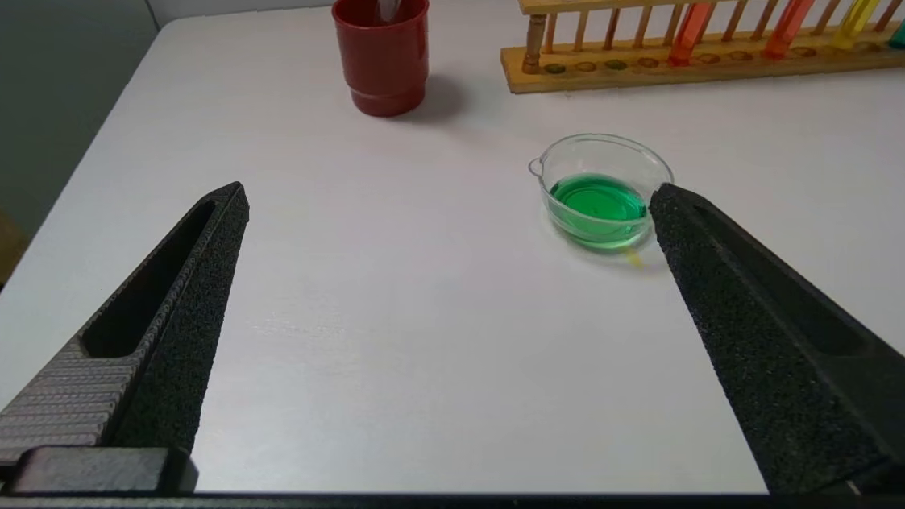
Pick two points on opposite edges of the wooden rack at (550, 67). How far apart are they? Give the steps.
Actual size ≈ 34.9 cm
Edge pixels: (527, 39), (893, 15)
Size in pixels = √((893 − 527)² + (39 − 15)²) = 367 px
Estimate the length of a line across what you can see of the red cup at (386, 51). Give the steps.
Actual size ≈ 7.4 cm
Edge pixels: (340, 51), (427, 51)
Size in pixels = 427 − 340 = 87 px
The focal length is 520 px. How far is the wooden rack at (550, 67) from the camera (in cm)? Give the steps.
Depth = focal length × actual size / size in pixels = 520 × 34.9 / 367 = 49.4 cm
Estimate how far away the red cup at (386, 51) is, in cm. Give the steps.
Depth = focal length × actual size / size in pixels = 520 × 7.4 / 87 = 44.2 cm
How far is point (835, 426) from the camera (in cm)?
6.8
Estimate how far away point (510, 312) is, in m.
0.327
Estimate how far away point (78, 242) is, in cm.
38.8
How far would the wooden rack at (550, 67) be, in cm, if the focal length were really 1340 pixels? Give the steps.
Depth = focal length × actual size / size in pixels = 1340 × 34.9 / 367 = 127.4 cm
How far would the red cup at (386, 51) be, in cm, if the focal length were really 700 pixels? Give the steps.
Depth = focal length × actual size / size in pixels = 700 × 7.4 / 87 = 59.5 cm
